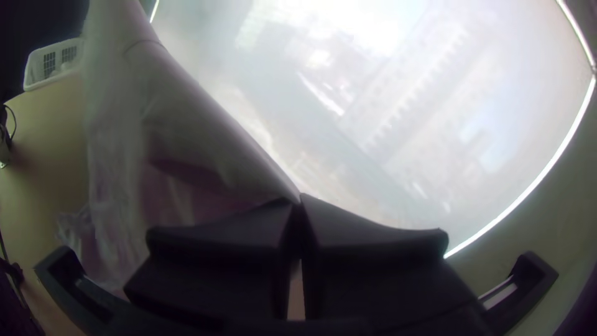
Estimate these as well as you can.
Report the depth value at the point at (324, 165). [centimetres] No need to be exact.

73 centimetres.

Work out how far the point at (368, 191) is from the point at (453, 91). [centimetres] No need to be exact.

42 centimetres.

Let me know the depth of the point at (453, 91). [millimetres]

472 millimetres.

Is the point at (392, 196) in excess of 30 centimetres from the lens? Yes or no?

Yes.

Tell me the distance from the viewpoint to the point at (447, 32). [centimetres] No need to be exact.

42 centimetres.

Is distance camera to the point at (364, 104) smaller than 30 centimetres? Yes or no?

No.

